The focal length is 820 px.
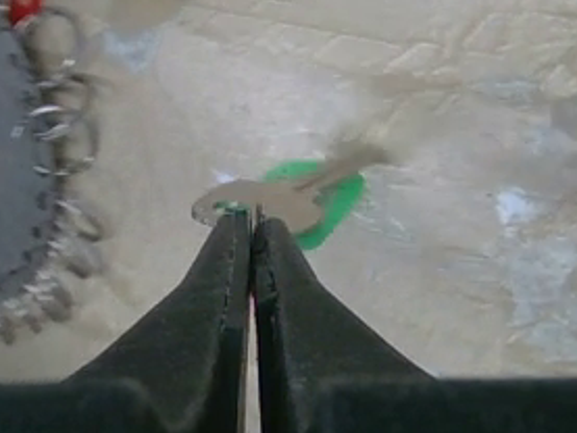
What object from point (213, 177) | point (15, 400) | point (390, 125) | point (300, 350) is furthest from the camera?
point (213, 177)

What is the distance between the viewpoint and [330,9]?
0.19 m

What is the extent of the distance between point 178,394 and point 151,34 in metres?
0.16

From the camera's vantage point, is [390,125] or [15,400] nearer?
[15,400]

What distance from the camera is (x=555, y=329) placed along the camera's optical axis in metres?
0.19

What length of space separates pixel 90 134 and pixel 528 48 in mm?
128

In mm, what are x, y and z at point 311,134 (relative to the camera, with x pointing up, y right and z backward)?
(21, 6, -206)

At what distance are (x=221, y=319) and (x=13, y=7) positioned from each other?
17.2cm

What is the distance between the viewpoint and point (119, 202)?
244mm

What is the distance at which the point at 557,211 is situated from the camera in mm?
184

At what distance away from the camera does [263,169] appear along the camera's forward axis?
0.22 m

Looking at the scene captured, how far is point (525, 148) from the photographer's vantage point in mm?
182

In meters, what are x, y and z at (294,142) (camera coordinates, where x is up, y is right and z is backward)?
(0.019, 0.001, -0.209)

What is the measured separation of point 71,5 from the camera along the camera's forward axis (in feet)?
0.74

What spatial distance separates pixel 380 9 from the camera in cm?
18.5

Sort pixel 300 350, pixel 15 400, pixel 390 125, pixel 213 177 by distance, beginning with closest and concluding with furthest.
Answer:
pixel 15 400 → pixel 300 350 → pixel 390 125 → pixel 213 177

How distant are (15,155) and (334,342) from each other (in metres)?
0.19

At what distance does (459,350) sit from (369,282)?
2.8 centimetres

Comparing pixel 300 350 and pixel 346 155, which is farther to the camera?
pixel 346 155

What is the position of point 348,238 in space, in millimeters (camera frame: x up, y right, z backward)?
(-5, 15, -211)

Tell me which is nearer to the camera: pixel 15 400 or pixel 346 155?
pixel 15 400

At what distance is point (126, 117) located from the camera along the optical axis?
0.759 feet

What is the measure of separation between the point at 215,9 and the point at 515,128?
8.0 centimetres
